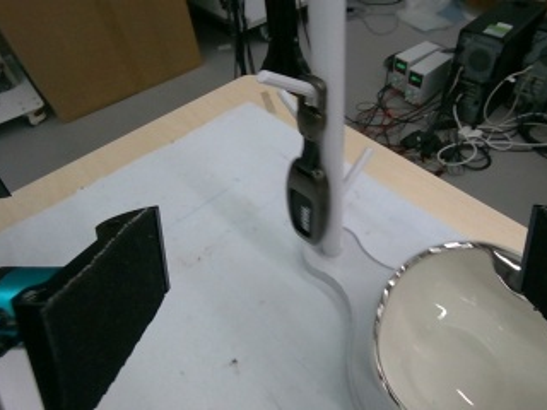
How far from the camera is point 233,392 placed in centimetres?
29.9

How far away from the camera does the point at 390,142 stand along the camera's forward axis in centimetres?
148.8

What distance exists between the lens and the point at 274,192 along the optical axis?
0.441 m

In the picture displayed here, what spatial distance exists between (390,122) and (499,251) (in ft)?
4.776

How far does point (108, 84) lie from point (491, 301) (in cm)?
191.1

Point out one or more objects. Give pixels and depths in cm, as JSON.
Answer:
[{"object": "white egg-shaped bowl", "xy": [469, 340], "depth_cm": 27.5}, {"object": "black key fob", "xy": [308, 200], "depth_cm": 28.3}]

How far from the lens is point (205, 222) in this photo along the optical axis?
421 millimetres

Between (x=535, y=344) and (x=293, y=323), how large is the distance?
0.606 feet

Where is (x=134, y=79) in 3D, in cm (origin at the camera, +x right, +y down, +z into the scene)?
(-67.3, -61.2, 185.8)

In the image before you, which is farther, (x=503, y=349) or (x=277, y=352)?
(x=277, y=352)

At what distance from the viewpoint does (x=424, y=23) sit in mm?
2146

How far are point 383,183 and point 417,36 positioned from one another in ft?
6.557

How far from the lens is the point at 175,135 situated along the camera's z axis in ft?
1.850

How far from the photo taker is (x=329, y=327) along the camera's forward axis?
12.75 inches

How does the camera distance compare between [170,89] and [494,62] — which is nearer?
[494,62]

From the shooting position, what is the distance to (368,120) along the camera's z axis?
1607 millimetres

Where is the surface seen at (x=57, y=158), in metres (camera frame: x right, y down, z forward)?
(-0.904, -0.198, 1.628)

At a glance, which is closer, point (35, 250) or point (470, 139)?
point (35, 250)
